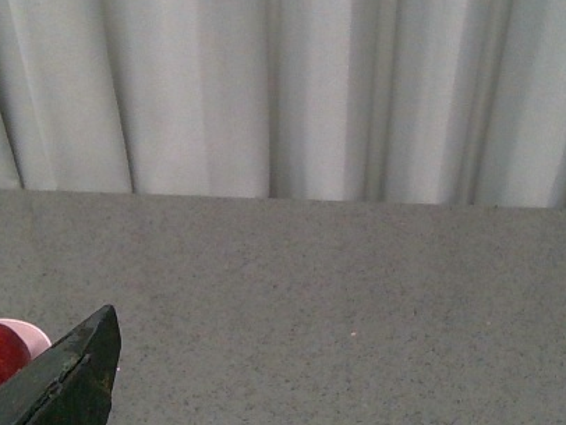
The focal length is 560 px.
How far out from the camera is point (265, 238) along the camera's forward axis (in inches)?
24.80

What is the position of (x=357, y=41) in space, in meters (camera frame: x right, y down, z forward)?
(0.082, -0.188, 0.599)

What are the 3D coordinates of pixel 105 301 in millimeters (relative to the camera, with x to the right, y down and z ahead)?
(-172, 86, 543)

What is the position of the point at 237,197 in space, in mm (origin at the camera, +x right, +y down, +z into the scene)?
(-57, -20, 710)

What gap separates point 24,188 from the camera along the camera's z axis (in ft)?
2.424

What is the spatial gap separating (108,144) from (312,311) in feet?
1.094

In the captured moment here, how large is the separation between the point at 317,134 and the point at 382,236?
0.144 meters

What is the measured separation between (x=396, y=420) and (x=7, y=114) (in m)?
0.571

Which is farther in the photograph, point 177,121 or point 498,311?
point 177,121

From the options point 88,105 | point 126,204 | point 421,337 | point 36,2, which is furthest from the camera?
point 126,204

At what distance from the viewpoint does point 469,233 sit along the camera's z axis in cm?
63.9

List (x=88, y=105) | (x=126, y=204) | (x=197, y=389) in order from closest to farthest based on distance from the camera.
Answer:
1. (x=197, y=389)
2. (x=88, y=105)
3. (x=126, y=204)

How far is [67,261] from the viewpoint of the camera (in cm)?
59.7

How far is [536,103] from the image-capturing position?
2.101 ft

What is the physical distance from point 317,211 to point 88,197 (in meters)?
0.290

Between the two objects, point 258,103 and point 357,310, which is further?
point 258,103

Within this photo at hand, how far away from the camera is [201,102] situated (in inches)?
25.07

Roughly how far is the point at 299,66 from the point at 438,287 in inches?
11.29

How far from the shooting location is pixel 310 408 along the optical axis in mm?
436

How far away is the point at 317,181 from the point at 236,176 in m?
0.102

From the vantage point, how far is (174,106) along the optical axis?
2.122 feet

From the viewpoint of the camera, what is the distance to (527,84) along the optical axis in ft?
2.086

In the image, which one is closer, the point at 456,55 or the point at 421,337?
the point at 421,337
